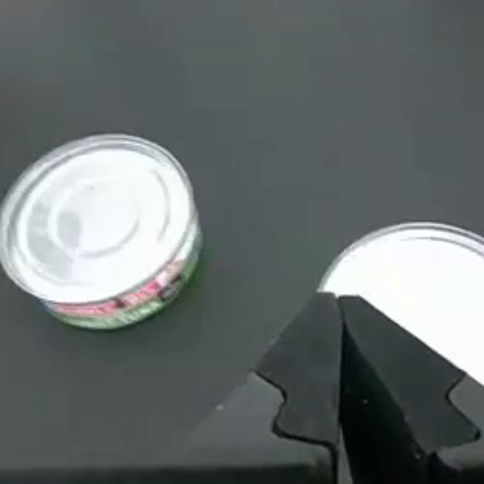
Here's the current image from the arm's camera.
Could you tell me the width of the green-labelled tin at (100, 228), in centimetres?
I'd say 9.1 centimetres.
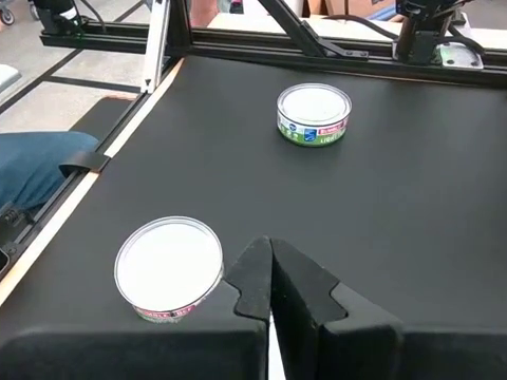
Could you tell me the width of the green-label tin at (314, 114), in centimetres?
I'd say 8.1 centimetres.
